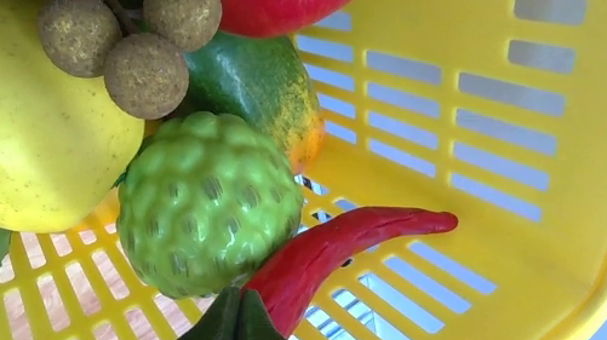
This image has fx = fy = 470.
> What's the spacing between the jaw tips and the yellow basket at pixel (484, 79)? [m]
Close to 0.128 m.
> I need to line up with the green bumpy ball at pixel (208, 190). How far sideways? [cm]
Should be 1.2 cm to the left.
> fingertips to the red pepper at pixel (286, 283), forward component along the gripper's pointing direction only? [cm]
Roughly 1.7 cm.
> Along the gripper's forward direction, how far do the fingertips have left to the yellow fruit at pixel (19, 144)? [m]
The yellow fruit at pixel (19, 144): 0.030 m.
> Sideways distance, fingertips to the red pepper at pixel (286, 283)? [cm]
For the red pepper at pixel (286, 283): 1.6 cm to the right.
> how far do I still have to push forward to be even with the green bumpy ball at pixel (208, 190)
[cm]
Roughly 4.1 cm ahead of the tips.
